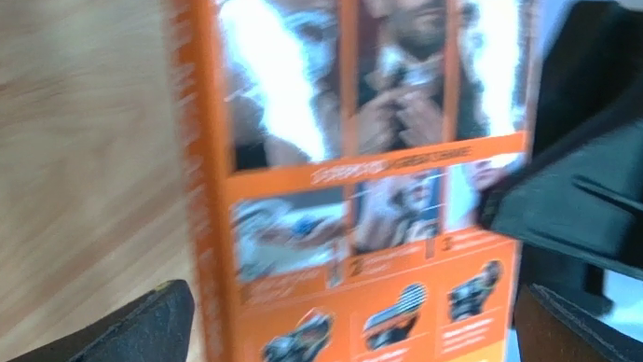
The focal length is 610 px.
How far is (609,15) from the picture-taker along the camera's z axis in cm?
22.6

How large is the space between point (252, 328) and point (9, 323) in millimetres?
129

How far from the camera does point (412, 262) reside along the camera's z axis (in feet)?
0.515

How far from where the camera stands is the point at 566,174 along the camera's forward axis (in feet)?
0.582

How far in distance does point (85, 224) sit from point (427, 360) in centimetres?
15.6

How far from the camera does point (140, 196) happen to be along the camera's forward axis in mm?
276

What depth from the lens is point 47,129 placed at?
0.240m

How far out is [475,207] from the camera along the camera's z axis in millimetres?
164

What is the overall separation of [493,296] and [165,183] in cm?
17.2

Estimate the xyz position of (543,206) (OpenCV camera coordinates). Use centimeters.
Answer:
(6.6, 0.8, 17.5)

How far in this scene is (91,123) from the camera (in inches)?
10.12

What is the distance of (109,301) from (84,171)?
0.056 meters

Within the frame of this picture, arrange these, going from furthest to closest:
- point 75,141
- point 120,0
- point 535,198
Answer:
point 120,0 → point 75,141 → point 535,198

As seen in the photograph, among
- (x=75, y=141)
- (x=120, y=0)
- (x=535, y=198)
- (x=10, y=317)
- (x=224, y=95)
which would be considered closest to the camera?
(x=224, y=95)

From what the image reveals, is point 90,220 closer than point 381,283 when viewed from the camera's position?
No

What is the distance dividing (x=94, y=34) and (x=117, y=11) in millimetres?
17

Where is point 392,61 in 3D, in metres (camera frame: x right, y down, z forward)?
(0.017, -0.027, 0.140)

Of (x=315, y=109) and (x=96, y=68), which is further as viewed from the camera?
(x=96, y=68)

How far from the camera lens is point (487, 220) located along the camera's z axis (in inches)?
6.52

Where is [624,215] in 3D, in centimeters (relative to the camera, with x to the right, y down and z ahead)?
(10.2, 1.1, 19.6)

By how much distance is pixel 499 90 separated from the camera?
0.156 meters

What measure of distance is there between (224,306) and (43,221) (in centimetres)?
13.2

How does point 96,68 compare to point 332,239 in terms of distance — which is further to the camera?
point 96,68
